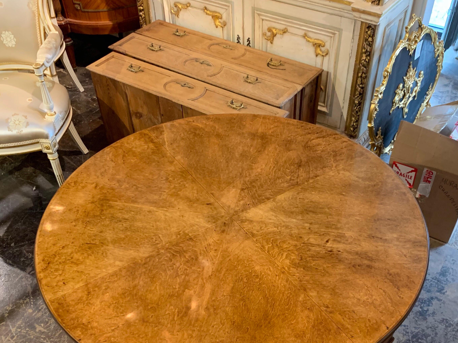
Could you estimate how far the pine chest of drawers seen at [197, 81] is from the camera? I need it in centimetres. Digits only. 342.9
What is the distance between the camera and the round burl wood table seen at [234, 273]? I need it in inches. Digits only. 86.8
